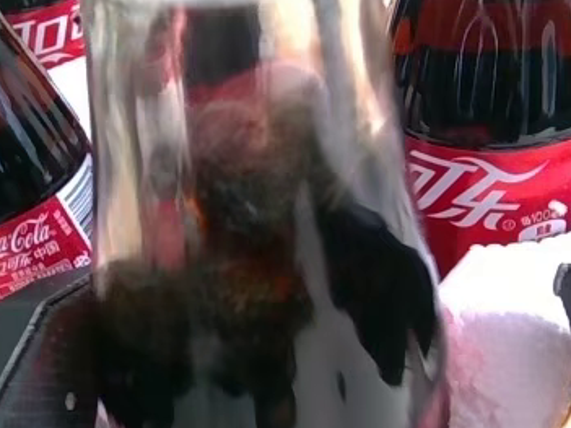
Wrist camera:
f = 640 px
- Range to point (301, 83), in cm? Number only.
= 6.8
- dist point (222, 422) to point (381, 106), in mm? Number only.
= 40
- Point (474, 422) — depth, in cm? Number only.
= 9.1
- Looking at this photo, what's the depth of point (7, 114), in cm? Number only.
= 12.4
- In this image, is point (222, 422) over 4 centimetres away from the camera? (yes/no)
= yes
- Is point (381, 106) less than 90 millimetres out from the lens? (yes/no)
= yes
